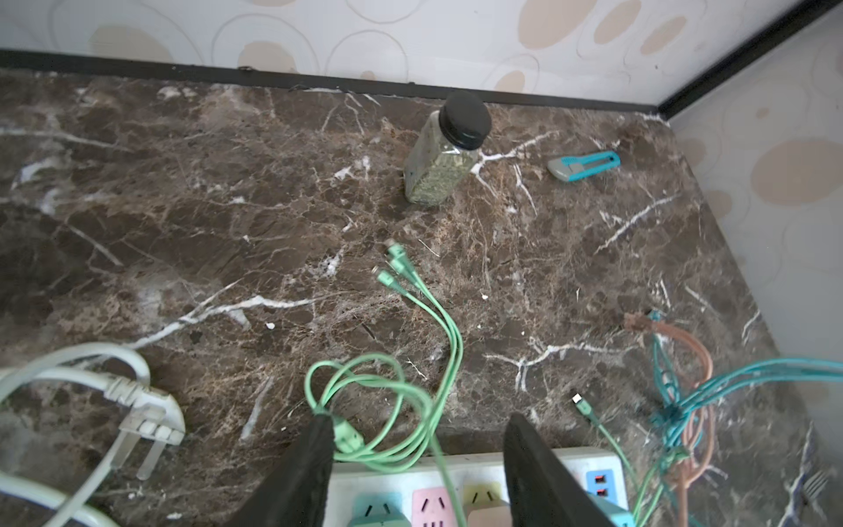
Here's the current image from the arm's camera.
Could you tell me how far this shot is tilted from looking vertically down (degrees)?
Roughly 28 degrees
